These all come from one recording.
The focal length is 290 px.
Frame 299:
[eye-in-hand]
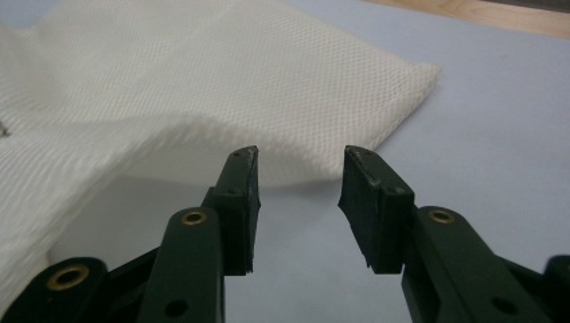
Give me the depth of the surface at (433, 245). around 6.1 cm
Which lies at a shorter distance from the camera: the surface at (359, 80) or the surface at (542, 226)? the surface at (542, 226)
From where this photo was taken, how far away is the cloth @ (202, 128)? around 15.5 cm
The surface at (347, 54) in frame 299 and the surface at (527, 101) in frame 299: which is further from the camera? the surface at (347, 54) in frame 299
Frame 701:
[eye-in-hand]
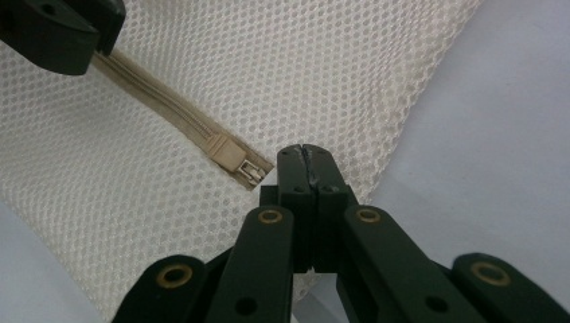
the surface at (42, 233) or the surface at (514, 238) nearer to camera the surface at (514, 238)
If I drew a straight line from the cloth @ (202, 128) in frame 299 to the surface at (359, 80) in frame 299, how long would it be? around 12.9 cm
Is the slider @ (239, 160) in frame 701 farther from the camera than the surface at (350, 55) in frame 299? no
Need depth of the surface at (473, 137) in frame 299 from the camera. around 18.4 cm
